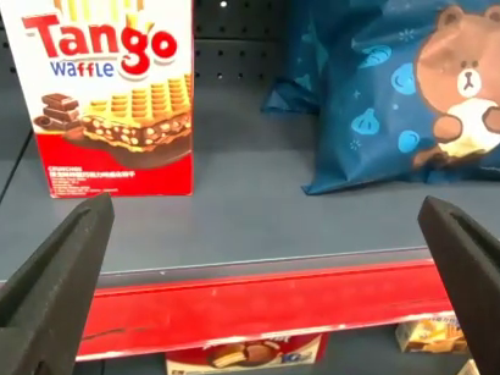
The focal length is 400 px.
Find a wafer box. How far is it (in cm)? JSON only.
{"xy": [112, 99], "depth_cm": 23.2}
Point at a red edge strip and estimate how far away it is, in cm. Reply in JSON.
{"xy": [278, 299], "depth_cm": 23.5}
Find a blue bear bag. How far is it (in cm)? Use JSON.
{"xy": [438, 99], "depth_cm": 26.2}
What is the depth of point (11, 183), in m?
0.277
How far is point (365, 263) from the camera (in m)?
0.246
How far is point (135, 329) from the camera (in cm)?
22.2
